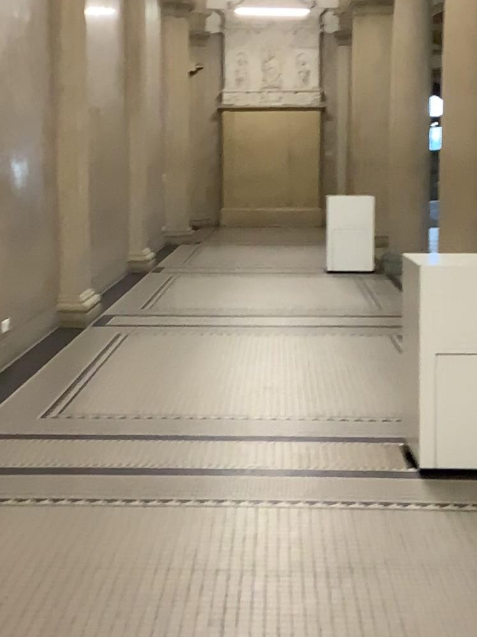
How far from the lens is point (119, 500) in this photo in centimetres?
450

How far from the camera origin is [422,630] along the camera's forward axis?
3320 millimetres

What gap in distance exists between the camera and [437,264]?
4.83 metres

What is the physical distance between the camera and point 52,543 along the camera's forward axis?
402 cm

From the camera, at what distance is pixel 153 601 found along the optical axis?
3.52 meters

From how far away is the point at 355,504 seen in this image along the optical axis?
446cm
